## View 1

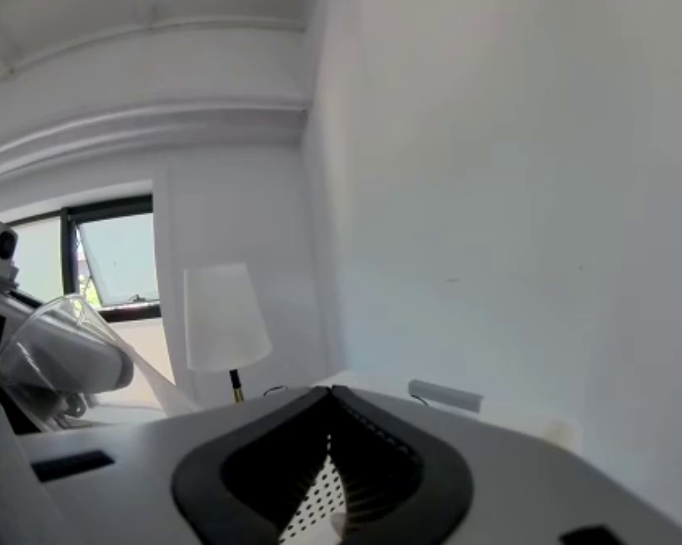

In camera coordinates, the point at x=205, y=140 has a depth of 1.41m.
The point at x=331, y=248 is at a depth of 1.26m.
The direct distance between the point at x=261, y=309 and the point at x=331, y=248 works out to 0.68m.
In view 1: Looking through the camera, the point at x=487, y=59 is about 0.30m away.
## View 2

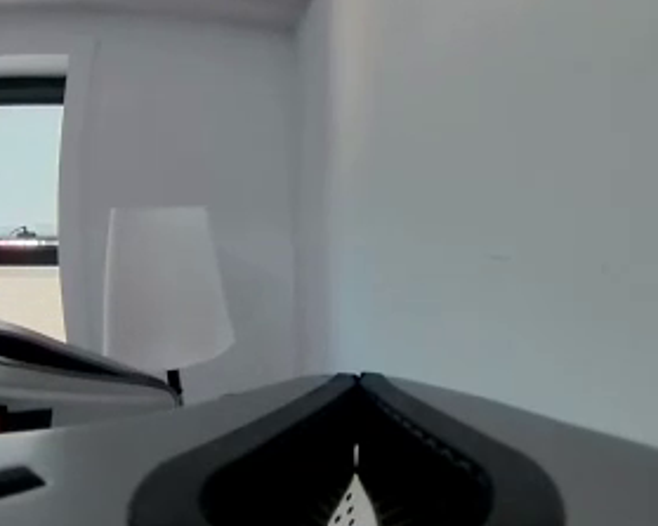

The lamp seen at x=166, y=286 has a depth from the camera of 0.38m.
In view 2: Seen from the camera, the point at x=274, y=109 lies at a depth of 1.57m.
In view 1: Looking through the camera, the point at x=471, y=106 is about 0.36m away.
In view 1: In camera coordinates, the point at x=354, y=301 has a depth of 1.04m.
